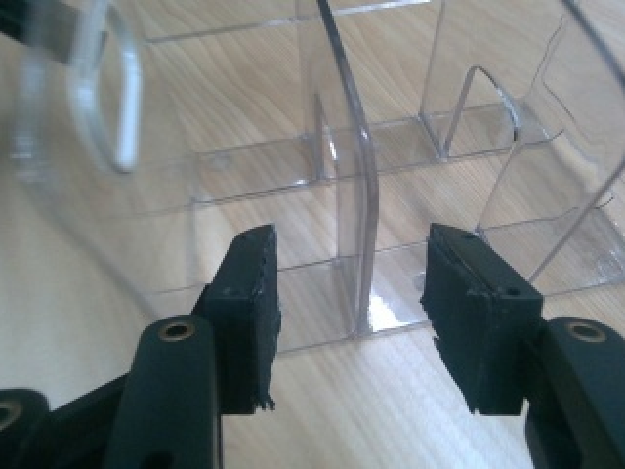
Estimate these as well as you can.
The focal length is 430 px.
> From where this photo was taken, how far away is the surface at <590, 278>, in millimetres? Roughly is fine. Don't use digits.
Two hundred twenty-three millimetres
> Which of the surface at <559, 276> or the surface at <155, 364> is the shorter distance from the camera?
The surface at <155, 364>
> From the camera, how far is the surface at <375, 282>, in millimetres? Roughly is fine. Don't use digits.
Two hundred twenty-eight millimetres
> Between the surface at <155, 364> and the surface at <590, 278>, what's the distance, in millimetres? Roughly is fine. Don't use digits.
Two hundred thirty-five millimetres
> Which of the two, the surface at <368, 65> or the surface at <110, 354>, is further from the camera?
The surface at <368, 65>
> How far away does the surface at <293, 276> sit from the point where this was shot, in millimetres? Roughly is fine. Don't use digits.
Two hundred thirty-two millimetres
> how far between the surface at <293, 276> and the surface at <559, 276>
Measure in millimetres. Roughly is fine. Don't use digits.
One hundred forty-two millimetres
